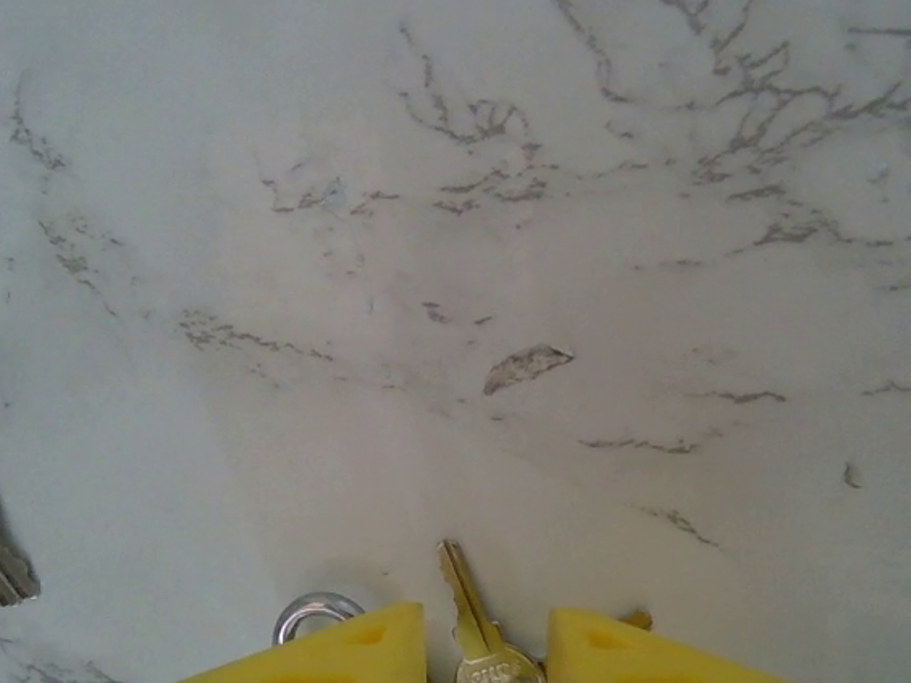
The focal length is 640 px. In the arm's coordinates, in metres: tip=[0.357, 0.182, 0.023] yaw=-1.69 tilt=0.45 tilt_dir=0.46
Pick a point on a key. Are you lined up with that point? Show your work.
Key: pixel (480, 640)
Where the gripper would land: (503, 610)
Gap right in the image ≈ -0.003 m
Gap up in the image ≈ -0.004 m
Image right, in the arm's axes = (cos(yaw), sin(yaw)) = (cos(-1.69), sin(-1.69)) = (-0.119, -0.993)
Image up, in the arm's axes = (-sin(yaw), cos(yaw)) = (0.993, -0.119)
Move = gap right · image right + gap up · image up = -0.003 · (-0.119, -0.993) + (-0.004) · (0.993, -0.119) = (-0.004, 0.003) m
New position = tip + move = (0.357, 0.182) + (-0.004, 0.003) = (0.353, 0.185) m
Length of the move = √((-0.004)² + 0.003²) = 0.005 m
Lined up (within 0.02 m)? 0.005 < 0.02, so yes
